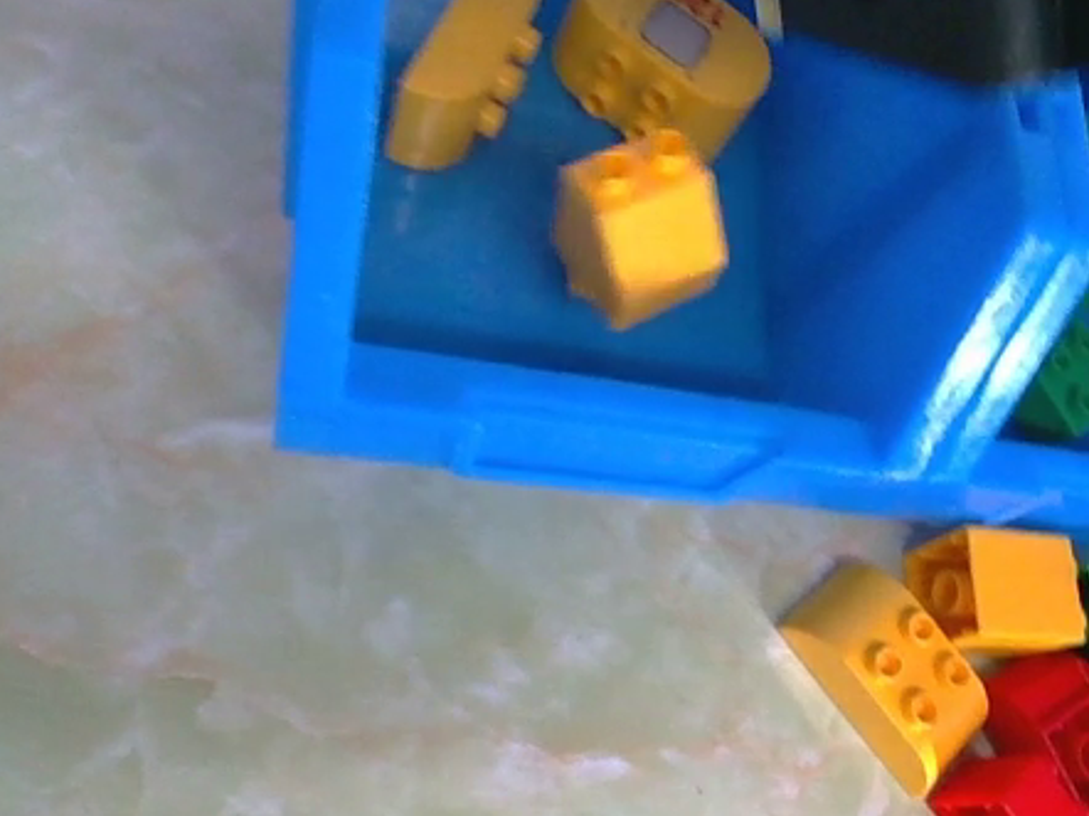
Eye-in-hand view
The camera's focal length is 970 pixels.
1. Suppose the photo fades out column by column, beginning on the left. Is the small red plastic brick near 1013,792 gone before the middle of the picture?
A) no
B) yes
A) no
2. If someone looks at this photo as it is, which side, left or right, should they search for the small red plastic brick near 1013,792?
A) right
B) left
A) right
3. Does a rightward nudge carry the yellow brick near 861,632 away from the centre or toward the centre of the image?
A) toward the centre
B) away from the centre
B) away from the centre
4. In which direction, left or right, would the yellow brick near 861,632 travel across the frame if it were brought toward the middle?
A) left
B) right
A) left
